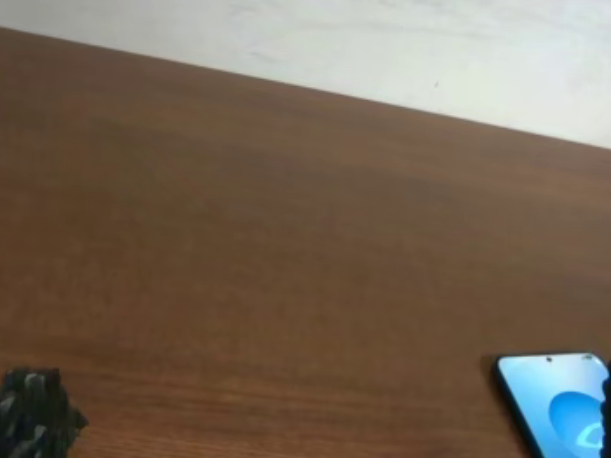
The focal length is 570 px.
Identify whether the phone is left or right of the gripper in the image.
I'm going with right.
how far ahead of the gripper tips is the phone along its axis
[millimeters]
Still 175 mm.
